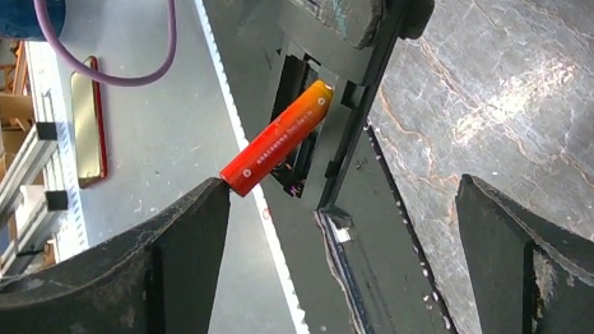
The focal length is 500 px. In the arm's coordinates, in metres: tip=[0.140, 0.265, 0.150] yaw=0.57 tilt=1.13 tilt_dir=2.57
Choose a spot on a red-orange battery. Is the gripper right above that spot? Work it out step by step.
Red-orange battery: pixel (307, 110)
Where the gripper would land: (526, 174)
Gap right in the picture ≈ -0.007 m
Gap up in the picture ≈ 0.022 m
Picture right, in the arm's axes = (cos(yaw), sin(yaw)) = (cos(0.57), sin(0.57)) = (0.842, 0.540)
Picture up, in the arm's axes = (-sin(yaw), cos(yaw)) = (-0.540, 0.842)
Move = gap right · picture right + gap up · picture up = -0.007 · (0.842, 0.540) + 0.022 · (-0.540, 0.842) = (-0.018, 0.015) m
Target = tip + move = (0.140, 0.265) + (-0.018, 0.015) = (0.122, 0.280) m
Length of the move = √((-0.018)² + 0.015²) = 0.023 m
Lined up (within 0.02 m)? 0.023 ≥ 0.02, so no
